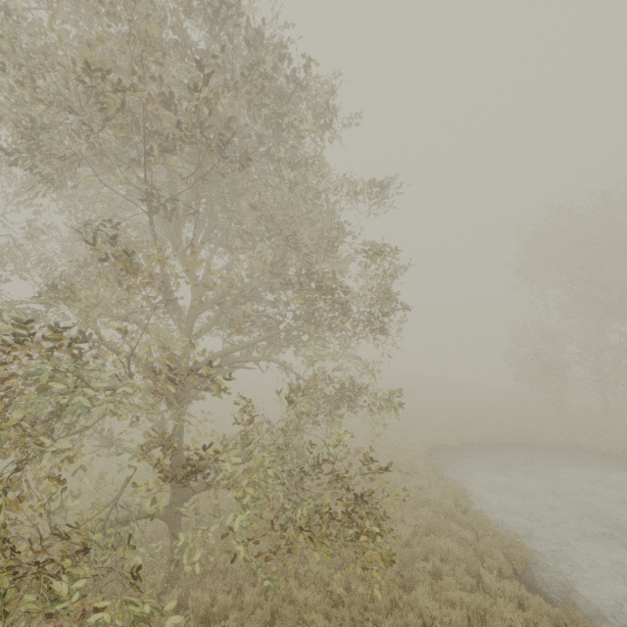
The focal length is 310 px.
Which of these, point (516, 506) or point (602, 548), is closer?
point (602, 548)

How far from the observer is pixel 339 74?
5.27 meters

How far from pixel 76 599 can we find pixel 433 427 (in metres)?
21.4

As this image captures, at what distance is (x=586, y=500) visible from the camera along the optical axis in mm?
13258

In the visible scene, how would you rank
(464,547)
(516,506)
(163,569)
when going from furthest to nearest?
(516,506) → (464,547) → (163,569)

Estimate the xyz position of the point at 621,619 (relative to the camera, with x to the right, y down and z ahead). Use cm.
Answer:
(756, 751, 769)

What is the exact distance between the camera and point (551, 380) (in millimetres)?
22766

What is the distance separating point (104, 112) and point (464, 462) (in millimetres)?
19442

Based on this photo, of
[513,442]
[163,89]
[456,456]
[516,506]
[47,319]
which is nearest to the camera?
[163,89]

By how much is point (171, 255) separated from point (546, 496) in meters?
17.3

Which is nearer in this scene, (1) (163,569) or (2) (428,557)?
(1) (163,569)

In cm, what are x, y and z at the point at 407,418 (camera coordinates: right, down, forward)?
(680, 765, 2278)

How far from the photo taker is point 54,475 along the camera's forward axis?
4.47 meters

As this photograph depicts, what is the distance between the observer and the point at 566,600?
8.11m

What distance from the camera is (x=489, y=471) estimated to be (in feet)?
51.1

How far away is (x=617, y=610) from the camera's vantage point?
796 centimetres

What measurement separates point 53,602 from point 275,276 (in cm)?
620

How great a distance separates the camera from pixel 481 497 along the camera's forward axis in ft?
43.3

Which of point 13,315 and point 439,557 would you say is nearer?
point 13,315

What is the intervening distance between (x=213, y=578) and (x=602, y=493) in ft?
53.9

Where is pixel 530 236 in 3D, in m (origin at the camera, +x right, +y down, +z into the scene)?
(18.08, -6.41, 26.12)

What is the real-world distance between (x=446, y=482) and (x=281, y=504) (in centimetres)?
1070

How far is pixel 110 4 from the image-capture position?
408 cm
